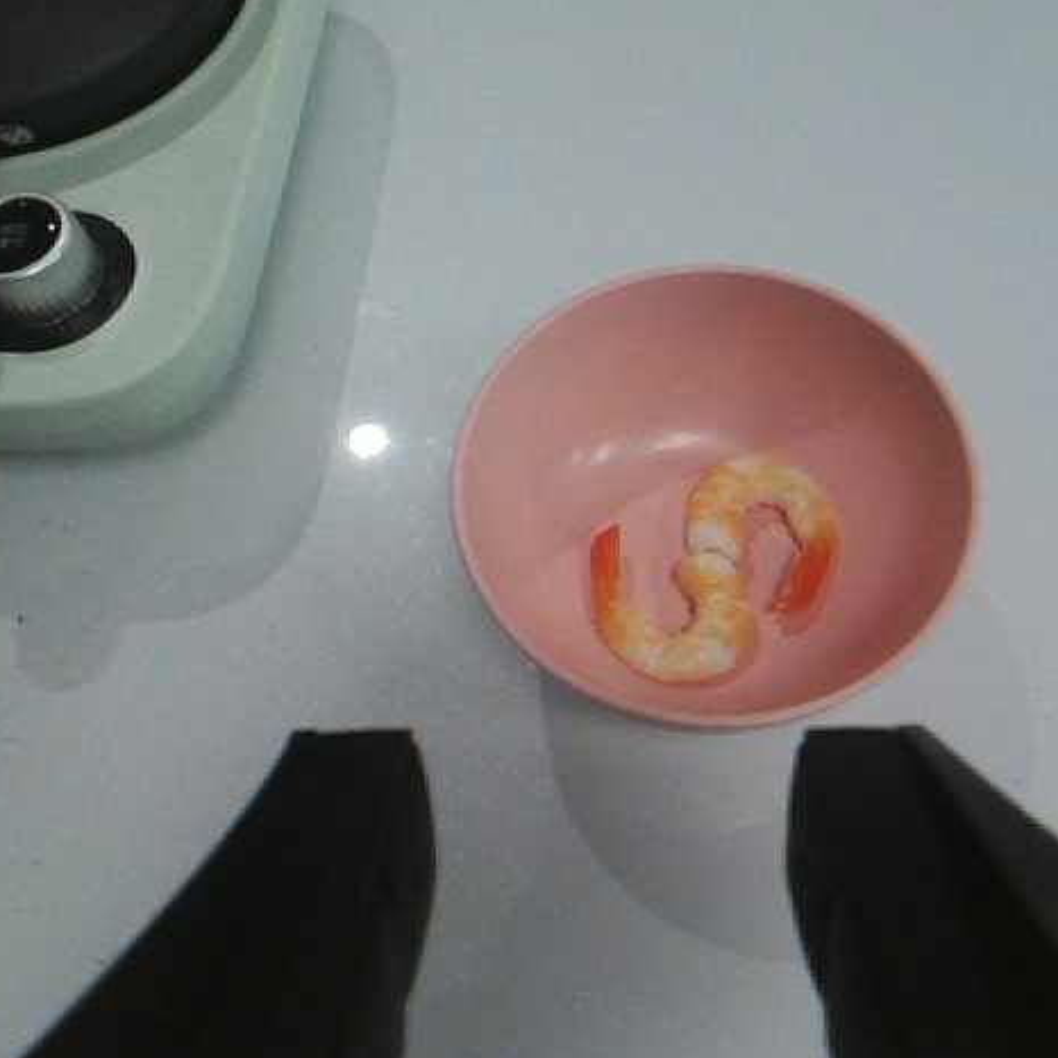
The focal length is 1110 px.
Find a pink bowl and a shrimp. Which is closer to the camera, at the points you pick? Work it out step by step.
Pink bowl: pixel (668, 373), depth ≈ 32.4 cm
Shrimp: pixel (709, 650), depth ≈ 29.4 cm
Compare the depths: 29.4 < 32.4
Closer: shrimp
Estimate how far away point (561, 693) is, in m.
0.319
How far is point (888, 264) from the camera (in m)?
0.386
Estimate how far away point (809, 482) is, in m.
0.319
